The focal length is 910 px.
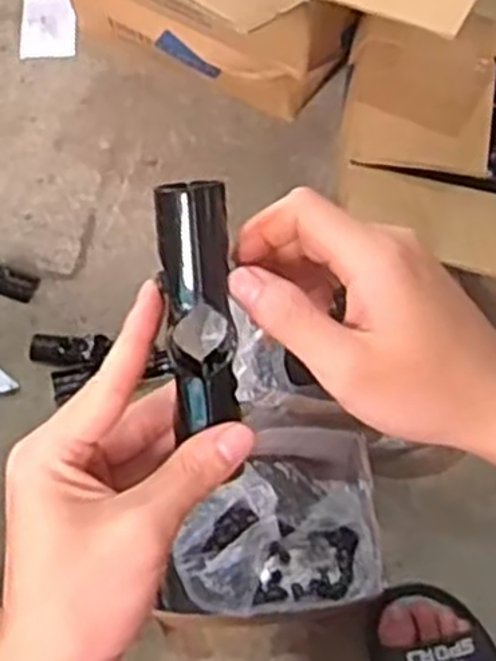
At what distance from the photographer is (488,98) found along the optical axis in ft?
2.965

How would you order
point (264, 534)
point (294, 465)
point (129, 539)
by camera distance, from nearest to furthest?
point (129, 539) < point (264, 534) < point (294, 465)

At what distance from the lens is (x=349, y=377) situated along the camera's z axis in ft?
1.248

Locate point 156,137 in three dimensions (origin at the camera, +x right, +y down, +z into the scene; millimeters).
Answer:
(-107, -226, 1054)

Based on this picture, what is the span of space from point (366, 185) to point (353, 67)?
192 millimetres

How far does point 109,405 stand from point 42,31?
2.791ft

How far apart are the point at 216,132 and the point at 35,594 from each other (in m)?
0.768

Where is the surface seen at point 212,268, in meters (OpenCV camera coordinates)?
(-0.015, -0.027, 0.388)

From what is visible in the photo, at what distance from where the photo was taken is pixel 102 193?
1023mm

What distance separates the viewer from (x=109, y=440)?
0.407m

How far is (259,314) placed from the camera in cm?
38.9

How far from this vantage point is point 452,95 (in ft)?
3.105

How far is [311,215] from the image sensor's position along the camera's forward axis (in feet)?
1.256

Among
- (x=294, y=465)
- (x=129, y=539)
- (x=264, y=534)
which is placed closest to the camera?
(x=129, y=539)

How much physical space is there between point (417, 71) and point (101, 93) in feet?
1.252

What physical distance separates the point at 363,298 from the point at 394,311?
0.56 inches

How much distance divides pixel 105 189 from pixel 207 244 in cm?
66.8

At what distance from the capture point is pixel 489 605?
85.5cm

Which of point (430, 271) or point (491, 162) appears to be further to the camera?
point (491, 162)

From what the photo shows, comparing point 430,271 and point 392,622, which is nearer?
point 430,271

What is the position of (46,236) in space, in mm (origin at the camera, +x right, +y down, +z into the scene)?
(-222, -104, 1006)

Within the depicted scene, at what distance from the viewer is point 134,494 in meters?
0.375

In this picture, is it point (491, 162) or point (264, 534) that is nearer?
point (264, 534)
